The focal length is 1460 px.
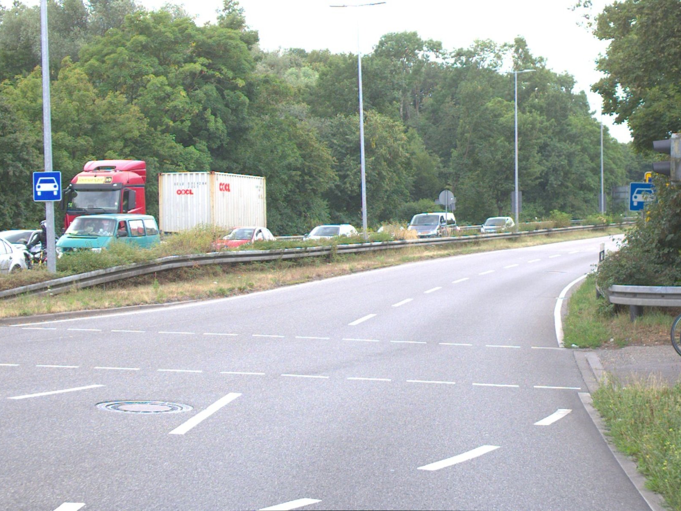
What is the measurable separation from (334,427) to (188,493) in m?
3.32

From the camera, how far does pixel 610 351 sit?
833 inches

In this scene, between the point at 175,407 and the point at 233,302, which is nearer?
the point at 175,407

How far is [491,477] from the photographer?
32.0 feet

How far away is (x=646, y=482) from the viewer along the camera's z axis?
9.57 metres

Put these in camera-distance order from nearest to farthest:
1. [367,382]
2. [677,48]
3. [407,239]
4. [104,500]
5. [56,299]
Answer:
[104,500] → [367,382] → [677,48] → [56,299] → [407,239]

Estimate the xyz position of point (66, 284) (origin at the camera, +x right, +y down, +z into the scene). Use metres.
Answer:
(-5.58, 0.59, 29.73)

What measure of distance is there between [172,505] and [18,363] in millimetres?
8627

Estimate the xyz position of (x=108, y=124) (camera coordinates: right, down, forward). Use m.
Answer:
(-12.24, -6.87, 76.92)

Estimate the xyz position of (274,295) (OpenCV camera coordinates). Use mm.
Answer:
(-1491, 888, 32793)

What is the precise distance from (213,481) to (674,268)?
16.6 metres

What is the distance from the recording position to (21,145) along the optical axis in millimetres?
64434

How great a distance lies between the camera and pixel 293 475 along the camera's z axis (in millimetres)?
9550

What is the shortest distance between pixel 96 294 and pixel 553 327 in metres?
9.46

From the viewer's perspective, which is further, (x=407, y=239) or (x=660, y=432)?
(x=407, y=239)

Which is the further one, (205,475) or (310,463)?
(310,463)

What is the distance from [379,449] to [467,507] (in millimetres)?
2318

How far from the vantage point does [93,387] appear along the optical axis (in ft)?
47.4

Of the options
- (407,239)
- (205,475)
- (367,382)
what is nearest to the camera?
(205,475)

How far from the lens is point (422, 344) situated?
21060mm

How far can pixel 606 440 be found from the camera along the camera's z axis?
11.8 metres

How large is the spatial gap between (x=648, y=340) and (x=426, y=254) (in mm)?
37298

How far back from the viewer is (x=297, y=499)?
28.8 ft
